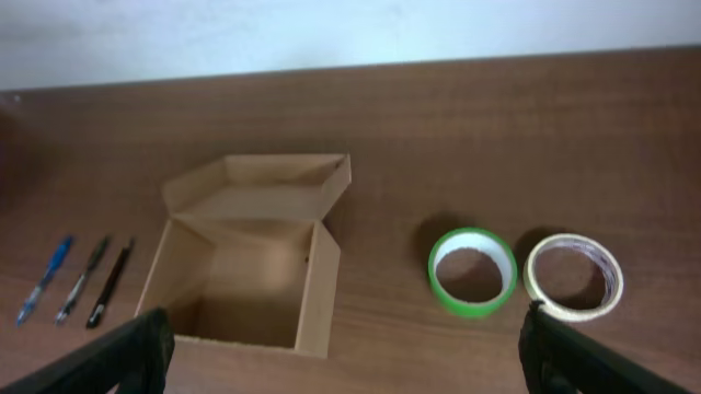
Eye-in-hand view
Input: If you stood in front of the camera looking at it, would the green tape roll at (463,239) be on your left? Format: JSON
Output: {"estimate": "yes"}
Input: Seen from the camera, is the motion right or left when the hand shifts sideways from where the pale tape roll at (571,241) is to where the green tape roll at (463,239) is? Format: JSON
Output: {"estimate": "left"}
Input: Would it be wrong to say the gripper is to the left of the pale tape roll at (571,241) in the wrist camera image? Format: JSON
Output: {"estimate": "no"}
